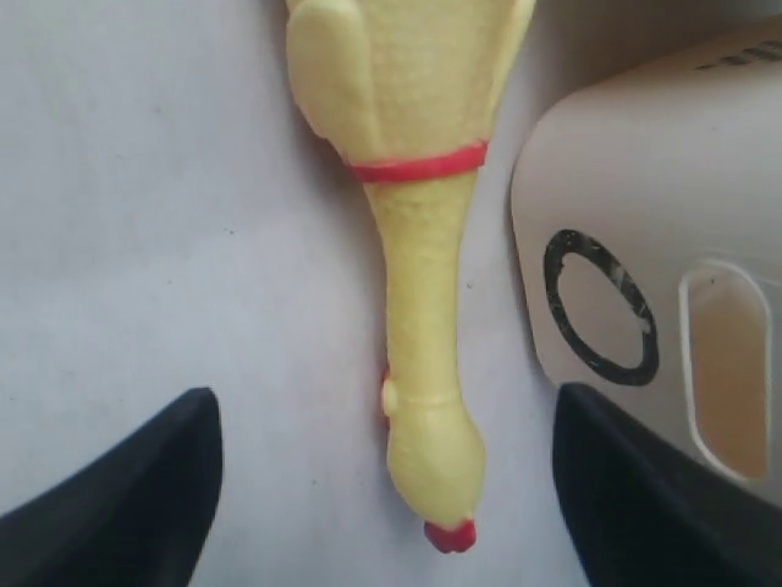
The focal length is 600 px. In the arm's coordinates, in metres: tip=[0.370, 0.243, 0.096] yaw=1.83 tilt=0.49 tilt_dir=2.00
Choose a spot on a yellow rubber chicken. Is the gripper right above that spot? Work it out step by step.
Yellow rubber chicken: at (397, 80)
Spot straight below the gripper: (233, 276)
Offset right in the image ≈ 0.037 m
Offset up in the image ≈ 0.068 m
Image right, in the arm's axes = (cos(yaw), sin(yaw)) = (cos(1.83), sin(1.83)) = (-0.256, 0.967)
Image up, in the arm's axes = (-sin(yaw), cos(yaw)) = (-0.967, -0.256)
Move = offset right * image right + offset up * image up = 0.037 * (-0.256, 0.967) + 0.068 * (-0.967, -0.256) = (-0.075, 0.018) m
Goal = tip + move = (0.370, 0.243) + (-0.075, 0.018) = (0.295, 0.261) m
Distance to move = sqrt((-0.075)^2 + 0.018^2) = 0.077 m
Lined up (within 0.02 m)? 0.077 >= 0.02, so no
